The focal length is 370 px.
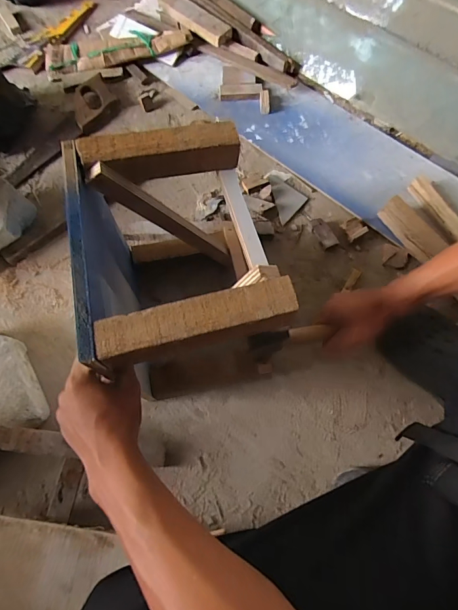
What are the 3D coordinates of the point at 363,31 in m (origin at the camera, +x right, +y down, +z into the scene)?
(0.296, -0.602, 0.799)

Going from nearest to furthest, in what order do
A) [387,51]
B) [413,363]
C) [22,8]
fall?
[413,363] < [387,51] < [22,8]

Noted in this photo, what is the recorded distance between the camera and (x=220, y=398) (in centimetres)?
61.5

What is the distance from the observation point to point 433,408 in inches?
23.67

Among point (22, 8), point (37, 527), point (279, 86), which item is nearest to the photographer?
point (37, 527)

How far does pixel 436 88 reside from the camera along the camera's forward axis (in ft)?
2.454

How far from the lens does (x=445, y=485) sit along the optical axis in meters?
0.339

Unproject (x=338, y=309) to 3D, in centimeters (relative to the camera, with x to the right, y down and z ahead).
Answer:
(14.7, 0.6, 49.1)

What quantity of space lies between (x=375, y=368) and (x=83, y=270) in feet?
1.645

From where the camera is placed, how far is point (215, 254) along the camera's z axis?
0.645 metres

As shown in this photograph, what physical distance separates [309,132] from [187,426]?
2.198 ft

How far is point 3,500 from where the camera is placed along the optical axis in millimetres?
565

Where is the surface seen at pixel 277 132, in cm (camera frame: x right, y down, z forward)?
(11.0, -39.0, 82.2)

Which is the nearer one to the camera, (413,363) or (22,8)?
(413,363)

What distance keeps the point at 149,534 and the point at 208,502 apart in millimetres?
318

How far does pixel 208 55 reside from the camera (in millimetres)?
882

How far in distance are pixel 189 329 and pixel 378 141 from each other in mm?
695

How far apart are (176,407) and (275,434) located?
0.167 m

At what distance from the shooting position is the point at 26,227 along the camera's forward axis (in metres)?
0.730

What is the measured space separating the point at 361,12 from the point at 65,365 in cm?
94.6

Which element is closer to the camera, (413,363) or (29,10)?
(413,363)

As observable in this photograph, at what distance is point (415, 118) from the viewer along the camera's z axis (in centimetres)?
78.6
